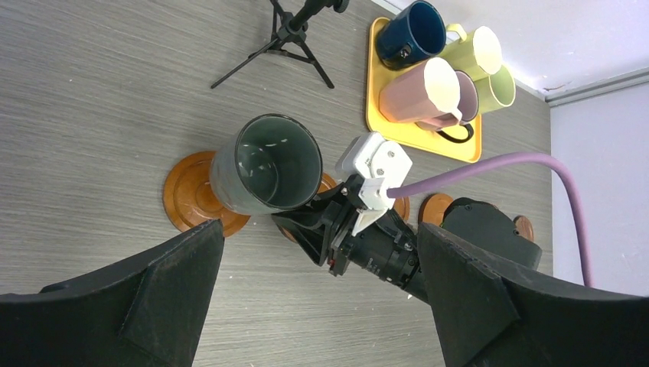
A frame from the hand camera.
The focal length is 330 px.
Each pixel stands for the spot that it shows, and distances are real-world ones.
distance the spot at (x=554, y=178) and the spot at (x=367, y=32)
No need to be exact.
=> 0.68 m
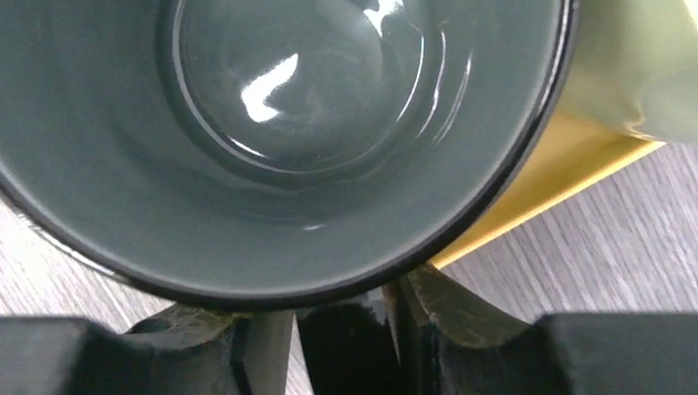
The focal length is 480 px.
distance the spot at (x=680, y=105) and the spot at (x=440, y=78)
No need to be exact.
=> 0.06 m
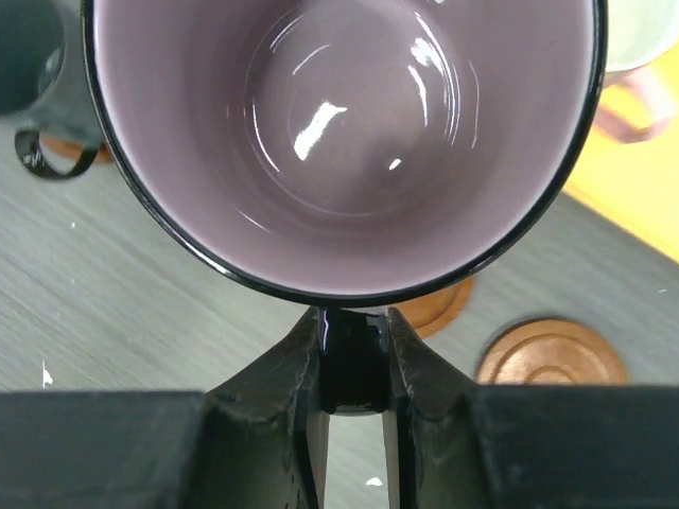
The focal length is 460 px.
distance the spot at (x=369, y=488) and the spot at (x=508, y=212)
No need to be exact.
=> 0.33 m
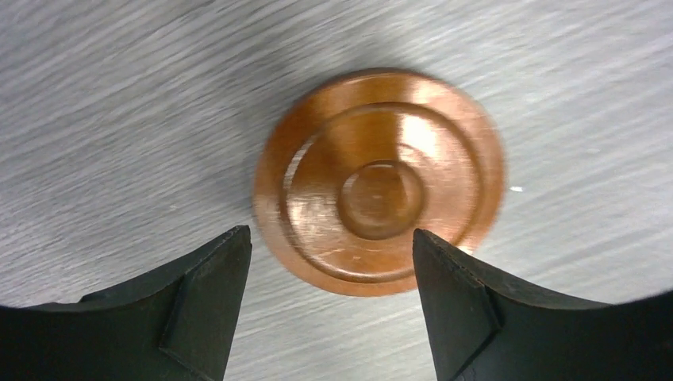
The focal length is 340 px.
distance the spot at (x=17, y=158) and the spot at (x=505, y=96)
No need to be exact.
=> 0.20 m
